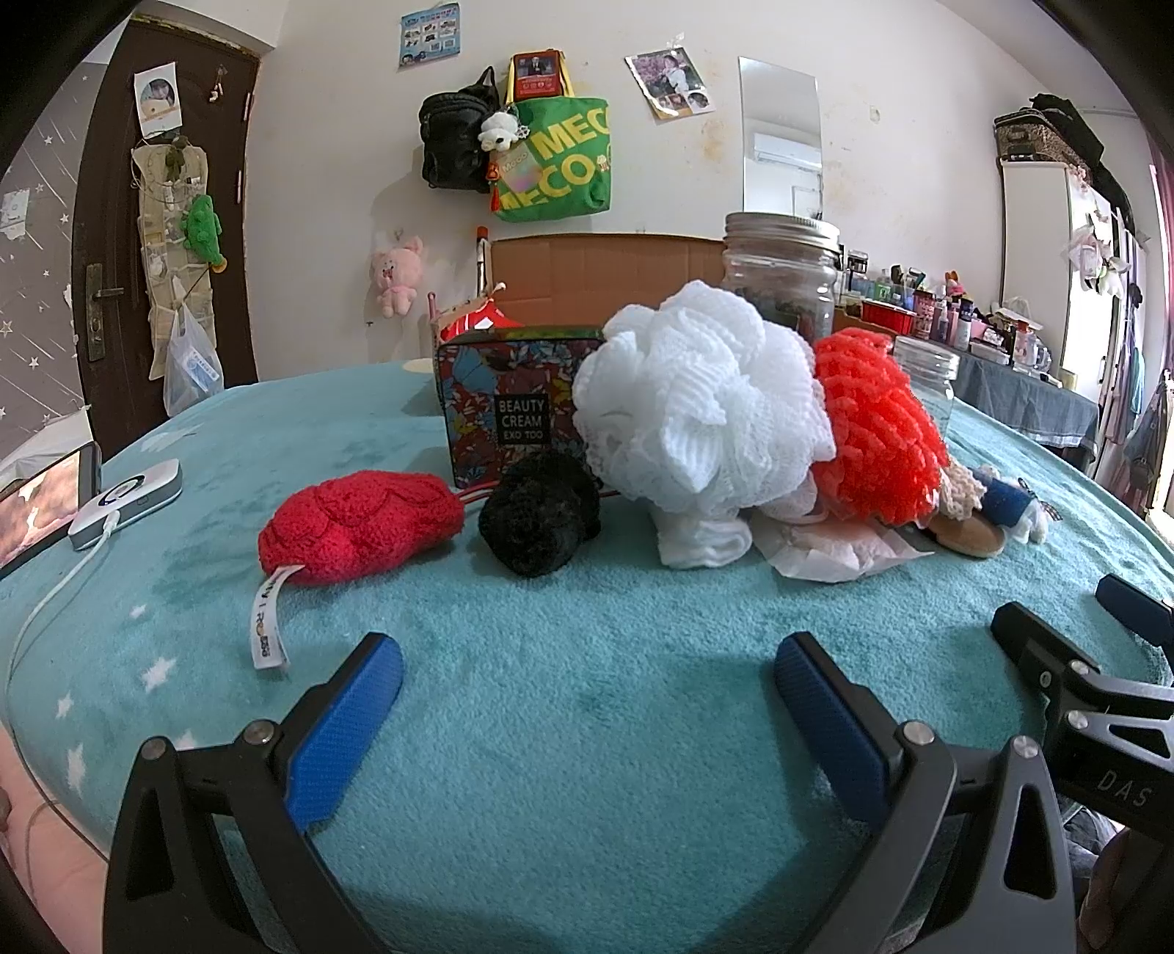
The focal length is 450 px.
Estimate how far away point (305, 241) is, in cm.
112.5
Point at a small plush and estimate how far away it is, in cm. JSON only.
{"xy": [397, 269], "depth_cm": 113.7}
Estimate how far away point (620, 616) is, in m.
0.128
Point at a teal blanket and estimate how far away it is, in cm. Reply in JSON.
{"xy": [588, 770], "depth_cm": 8.4}
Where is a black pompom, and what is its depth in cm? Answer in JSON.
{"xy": [544, 505], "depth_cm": 13.9}
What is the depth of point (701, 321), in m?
0.132
